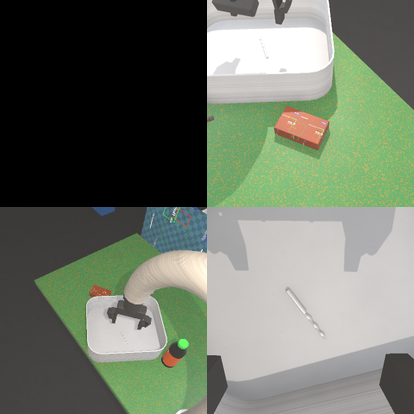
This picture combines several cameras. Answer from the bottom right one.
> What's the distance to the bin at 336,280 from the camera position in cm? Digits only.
16.1
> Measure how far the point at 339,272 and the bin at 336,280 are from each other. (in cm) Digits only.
0.8
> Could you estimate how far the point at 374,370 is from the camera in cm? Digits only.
20.1
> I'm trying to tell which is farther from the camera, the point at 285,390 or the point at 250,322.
point at 285,390
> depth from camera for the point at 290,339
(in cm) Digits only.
18.4
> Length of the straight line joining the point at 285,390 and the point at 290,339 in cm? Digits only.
7.4
